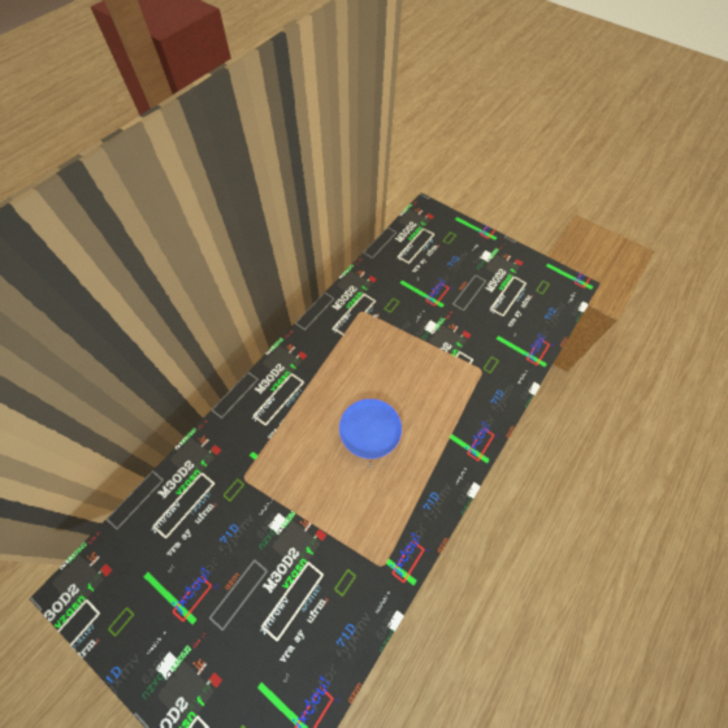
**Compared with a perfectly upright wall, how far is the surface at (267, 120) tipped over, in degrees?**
Around 0°

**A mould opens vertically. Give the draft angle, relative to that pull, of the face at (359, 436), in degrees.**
Around 90°

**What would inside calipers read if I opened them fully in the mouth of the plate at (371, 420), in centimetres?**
Around 15 centimetres

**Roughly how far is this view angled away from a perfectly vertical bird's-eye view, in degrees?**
Around 28°

